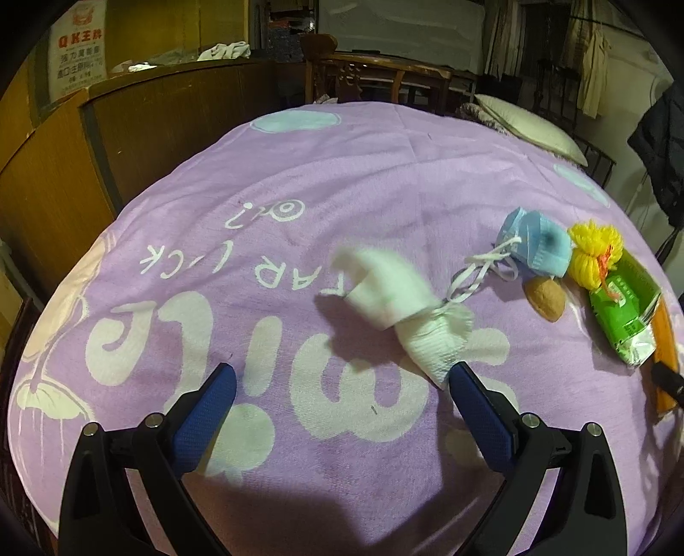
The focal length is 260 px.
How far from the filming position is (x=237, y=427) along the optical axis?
9.2cm

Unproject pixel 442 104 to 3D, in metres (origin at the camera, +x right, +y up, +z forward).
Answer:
(0.690, 1.290, 1.397)

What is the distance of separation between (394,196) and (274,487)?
8.33 inches

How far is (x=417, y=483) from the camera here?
0.264 ft

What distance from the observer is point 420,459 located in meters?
0.09

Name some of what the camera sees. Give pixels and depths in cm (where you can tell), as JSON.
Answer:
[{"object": "crumpled white tissue", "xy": [411, 308], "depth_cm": 9.5}, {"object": "green packet", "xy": [624, 317]}, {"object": "brown nut", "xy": [547, 297], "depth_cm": 13.0}, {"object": "purple bedspread", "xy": [299, 180], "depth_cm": 21.0}, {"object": "blue face mask", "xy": [535, 244], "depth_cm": 11.8}, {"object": "yellow pompom", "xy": [594, 252]}]

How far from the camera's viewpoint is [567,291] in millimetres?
147

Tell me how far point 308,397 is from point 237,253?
9.8 centimetres

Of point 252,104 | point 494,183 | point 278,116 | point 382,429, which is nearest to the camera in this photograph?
point 382,429

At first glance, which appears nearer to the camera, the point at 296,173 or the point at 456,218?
the point at 456,218

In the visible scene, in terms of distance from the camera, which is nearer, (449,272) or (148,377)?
(148,377)

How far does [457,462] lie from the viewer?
85mm

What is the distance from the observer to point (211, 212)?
18.0 centimetres

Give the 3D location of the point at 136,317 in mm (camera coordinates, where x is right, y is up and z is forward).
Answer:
(-119, -16, 116)

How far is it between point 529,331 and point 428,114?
1.889 ft

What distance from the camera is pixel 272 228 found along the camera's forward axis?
169 millimetres

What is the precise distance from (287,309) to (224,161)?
231 mm

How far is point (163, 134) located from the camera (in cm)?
28.1
